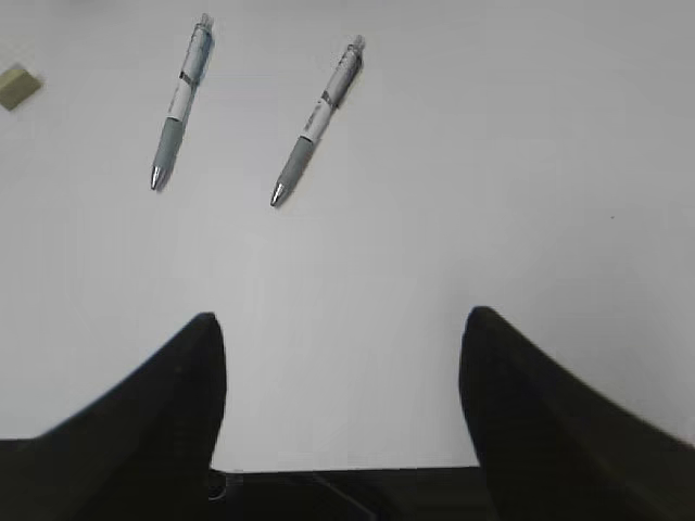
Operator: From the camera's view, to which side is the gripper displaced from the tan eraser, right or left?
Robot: right
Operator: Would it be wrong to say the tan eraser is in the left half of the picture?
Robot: no
